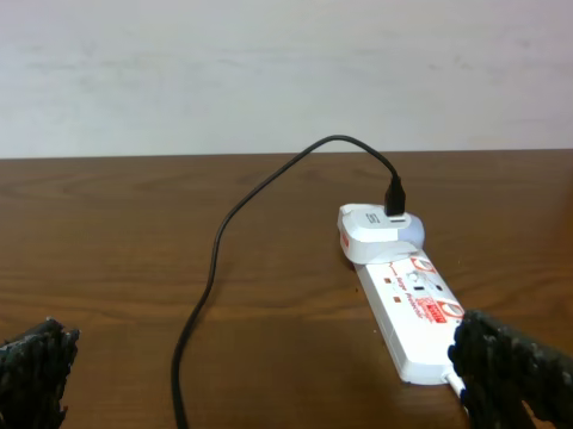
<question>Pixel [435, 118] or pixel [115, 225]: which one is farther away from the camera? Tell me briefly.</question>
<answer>Looks like pixel [435, 118].</answer>
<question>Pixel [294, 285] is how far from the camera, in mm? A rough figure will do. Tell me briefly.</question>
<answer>Roughly 364 mm from the viewpoint.</answer>
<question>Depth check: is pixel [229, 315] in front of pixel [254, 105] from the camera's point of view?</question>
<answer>yes</answer>
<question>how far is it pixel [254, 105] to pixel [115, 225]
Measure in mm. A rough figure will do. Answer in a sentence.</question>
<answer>The distance is about 276 mm.</answer>
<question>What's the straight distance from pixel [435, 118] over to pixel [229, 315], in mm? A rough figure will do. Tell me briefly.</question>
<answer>Somewhere around 469 mm.</answer>
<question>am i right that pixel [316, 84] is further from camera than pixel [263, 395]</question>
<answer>yes</answer>
